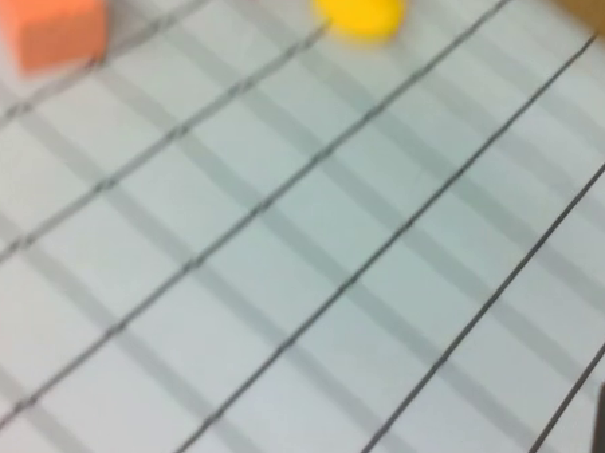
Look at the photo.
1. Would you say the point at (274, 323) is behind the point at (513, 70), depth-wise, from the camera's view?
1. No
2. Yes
1
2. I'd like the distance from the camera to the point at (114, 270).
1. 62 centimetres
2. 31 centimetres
2
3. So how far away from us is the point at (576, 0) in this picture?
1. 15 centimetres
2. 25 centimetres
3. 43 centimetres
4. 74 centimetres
3
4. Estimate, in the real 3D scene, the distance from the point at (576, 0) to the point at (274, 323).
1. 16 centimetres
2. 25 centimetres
2
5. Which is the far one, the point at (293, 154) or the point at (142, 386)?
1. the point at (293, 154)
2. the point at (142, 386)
1
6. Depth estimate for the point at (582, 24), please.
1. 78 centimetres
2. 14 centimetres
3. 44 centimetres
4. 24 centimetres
3
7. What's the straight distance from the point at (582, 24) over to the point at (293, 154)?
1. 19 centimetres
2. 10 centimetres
1
